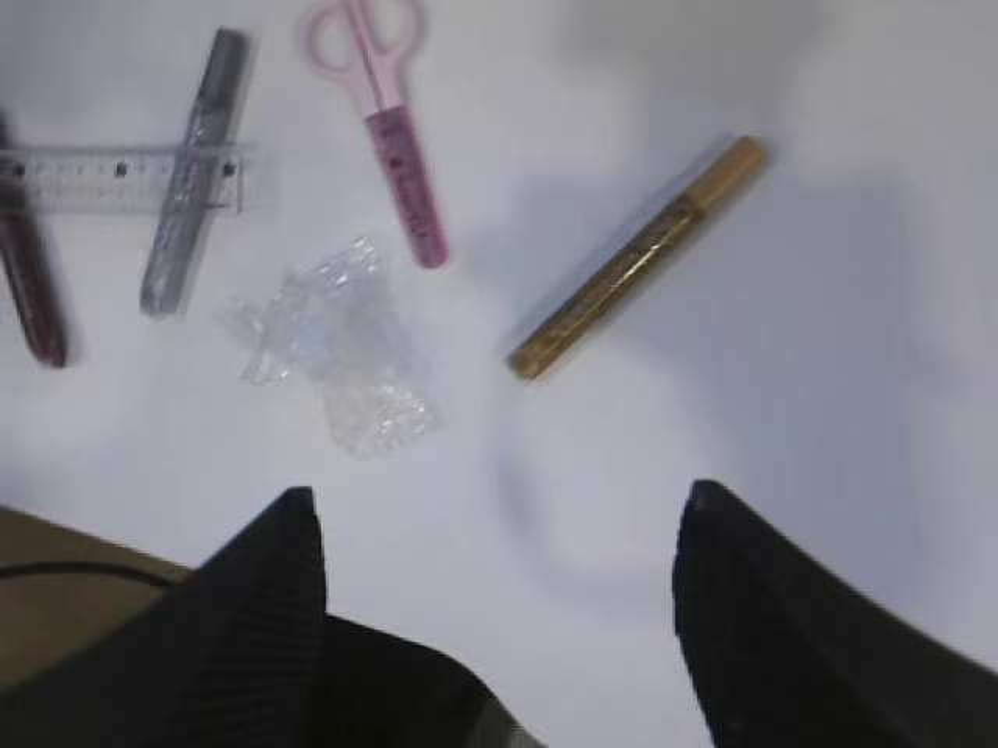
Horizontally, the crumpled plastic sheet seen at (336, 359) is offset from the gripper to the left.
The forward offset of the crumpled plastic sheet seen at (336, 359) from the gripper's fingertips along the tool axis is 196 mm.
